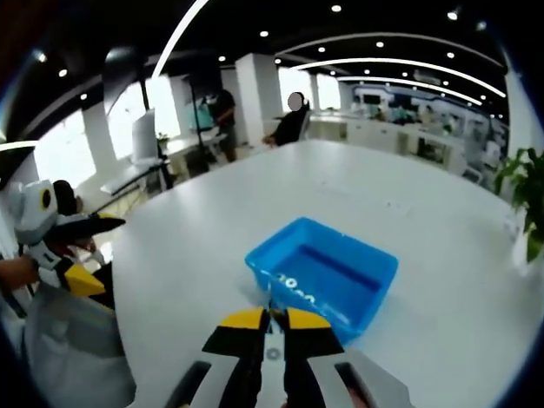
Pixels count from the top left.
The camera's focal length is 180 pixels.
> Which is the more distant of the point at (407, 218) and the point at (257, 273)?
Comparing the point at (257, 273) and the point at (407, 218), the more distant object is the point at (407, 218).
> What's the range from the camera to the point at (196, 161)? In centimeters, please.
In camera coordinates, the point at (196, 161) has a depth of 232.8 centimeters.
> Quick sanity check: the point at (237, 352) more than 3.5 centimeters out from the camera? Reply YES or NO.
YES
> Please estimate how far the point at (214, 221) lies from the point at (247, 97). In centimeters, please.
The vector from the point at (214, 221) to the point at (247, 97) has a length of 377.5 centimeters.
